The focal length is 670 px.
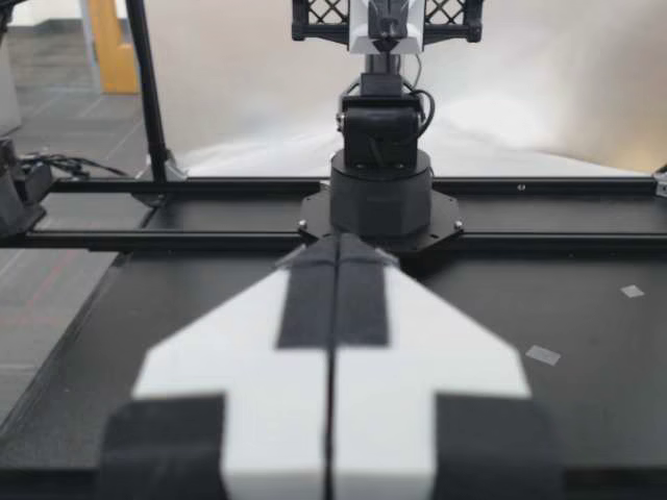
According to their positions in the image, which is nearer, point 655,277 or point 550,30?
point 655,277

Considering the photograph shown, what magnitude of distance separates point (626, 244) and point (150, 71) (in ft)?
2.197

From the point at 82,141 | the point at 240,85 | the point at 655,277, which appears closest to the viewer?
the point at 655,277

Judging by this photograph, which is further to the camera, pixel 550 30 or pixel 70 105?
pixel 70 105

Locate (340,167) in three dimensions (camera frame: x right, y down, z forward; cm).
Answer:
(1.1, -10.6, 76.2)

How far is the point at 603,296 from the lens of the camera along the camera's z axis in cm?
70.6

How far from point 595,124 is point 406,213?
482 millimetres

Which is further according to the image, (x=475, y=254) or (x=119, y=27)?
(x=119, y=27)

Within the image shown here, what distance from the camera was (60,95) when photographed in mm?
3725

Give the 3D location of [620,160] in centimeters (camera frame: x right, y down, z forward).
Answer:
(47.2, -16.1, 107.8)

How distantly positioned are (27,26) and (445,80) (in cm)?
419.4

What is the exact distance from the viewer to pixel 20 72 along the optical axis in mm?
4165

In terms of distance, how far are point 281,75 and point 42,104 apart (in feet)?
9.868

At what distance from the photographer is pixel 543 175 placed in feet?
3.377

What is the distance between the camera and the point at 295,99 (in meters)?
1.014

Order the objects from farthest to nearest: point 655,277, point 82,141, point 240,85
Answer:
point 82,141 > point 240,85 > point 655,277

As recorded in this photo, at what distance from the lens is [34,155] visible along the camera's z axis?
0.962 m

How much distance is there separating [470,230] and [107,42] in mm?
3345

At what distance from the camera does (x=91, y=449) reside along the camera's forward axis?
0.518m

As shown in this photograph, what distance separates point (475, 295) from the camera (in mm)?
713

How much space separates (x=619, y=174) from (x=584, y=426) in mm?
614

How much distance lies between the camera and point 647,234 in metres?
0.799

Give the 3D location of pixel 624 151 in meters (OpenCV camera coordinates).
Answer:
(0.475, -0.175, 1.070)
